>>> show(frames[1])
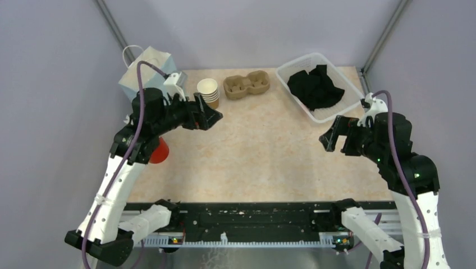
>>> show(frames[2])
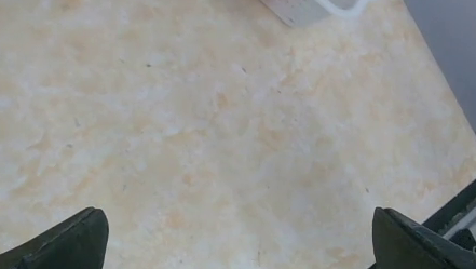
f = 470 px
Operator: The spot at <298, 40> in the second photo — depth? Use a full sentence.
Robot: From the lens, the spot at <298, 40> in the second photo is about 0.667 metres away.
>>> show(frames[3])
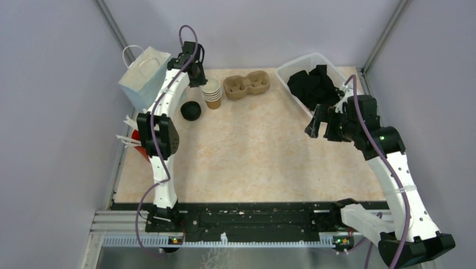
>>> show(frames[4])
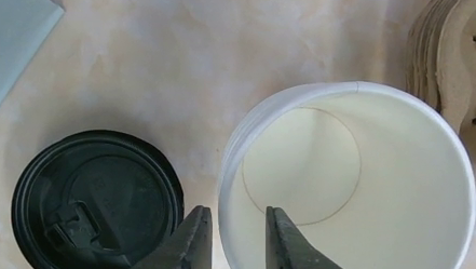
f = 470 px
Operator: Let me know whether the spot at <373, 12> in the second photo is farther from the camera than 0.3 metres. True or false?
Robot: true
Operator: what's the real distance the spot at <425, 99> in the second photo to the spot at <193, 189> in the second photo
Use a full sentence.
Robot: Going straight from the spot at <425, 99> in the second photo to the spot at <193, 189> in the second photo covers 0.443 metres.
